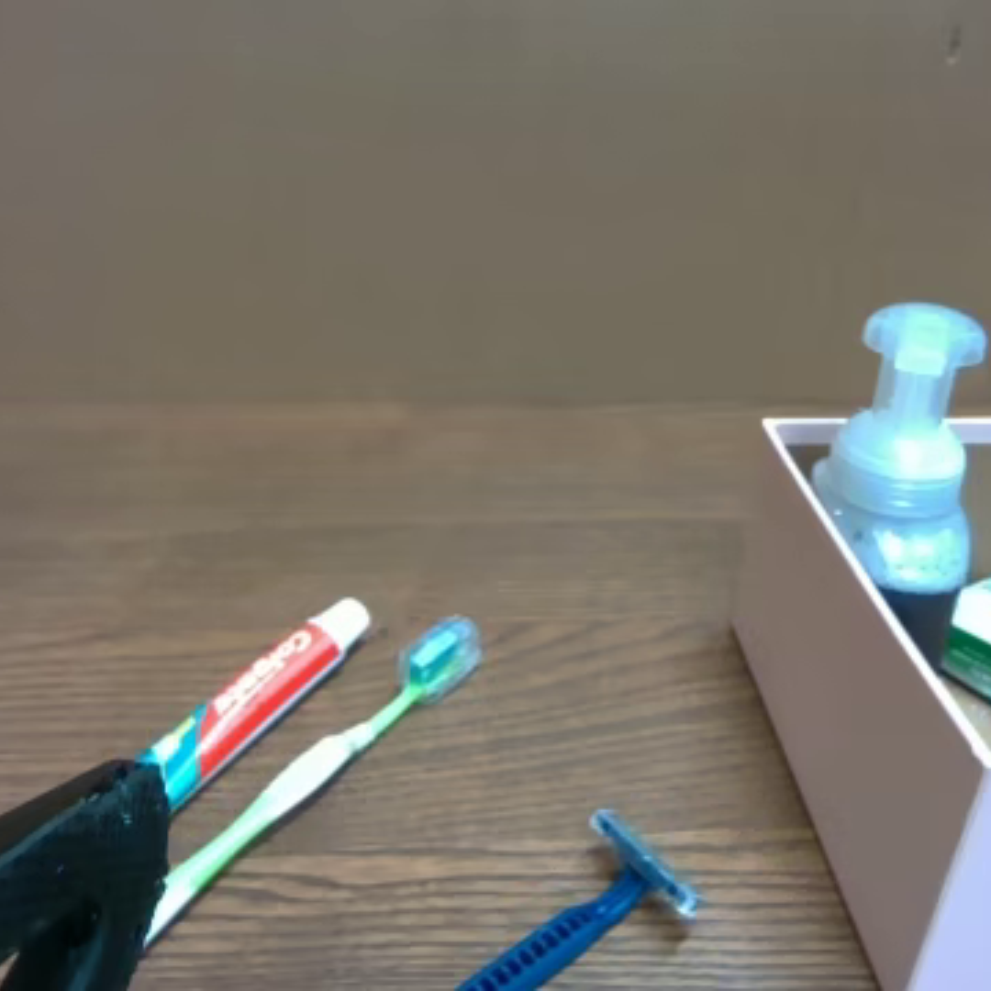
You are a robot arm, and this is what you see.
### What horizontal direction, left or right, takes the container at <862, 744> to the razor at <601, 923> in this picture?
Left

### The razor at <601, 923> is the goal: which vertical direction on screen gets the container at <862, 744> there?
Down

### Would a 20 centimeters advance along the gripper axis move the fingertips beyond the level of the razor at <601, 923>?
Yep

